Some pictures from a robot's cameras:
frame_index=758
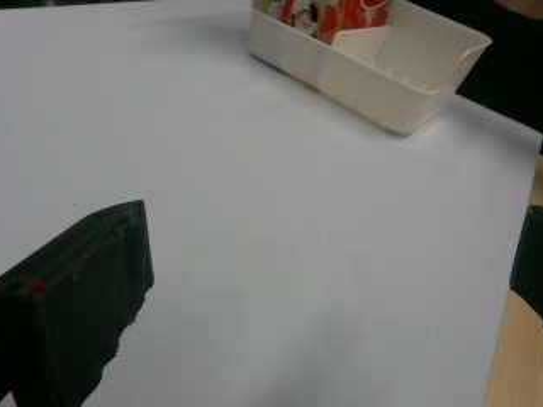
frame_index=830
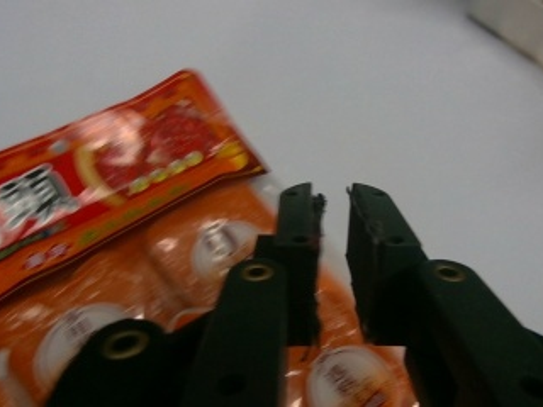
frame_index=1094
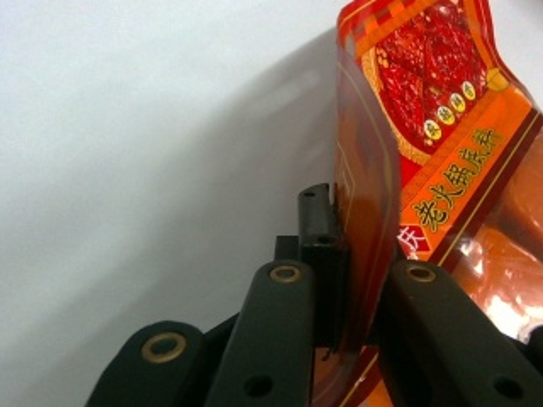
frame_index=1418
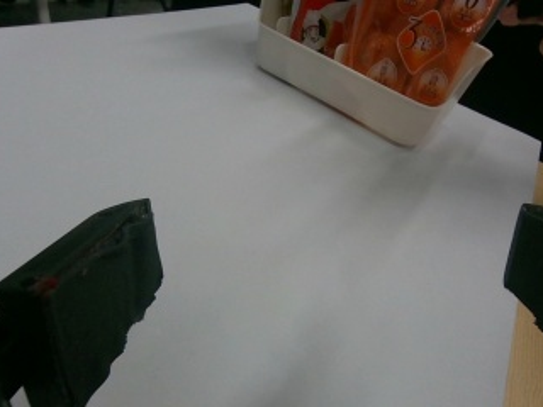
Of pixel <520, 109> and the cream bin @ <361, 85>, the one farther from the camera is pixel <520, 109>.
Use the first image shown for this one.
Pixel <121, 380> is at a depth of 0.15 m.
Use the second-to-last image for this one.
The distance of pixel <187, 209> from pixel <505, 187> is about 0.10 m.
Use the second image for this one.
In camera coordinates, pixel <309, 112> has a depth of 0.28 m.
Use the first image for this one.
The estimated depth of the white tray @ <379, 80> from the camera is 0.33 m.
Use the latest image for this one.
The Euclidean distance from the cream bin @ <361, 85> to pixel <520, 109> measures 0.32 m.
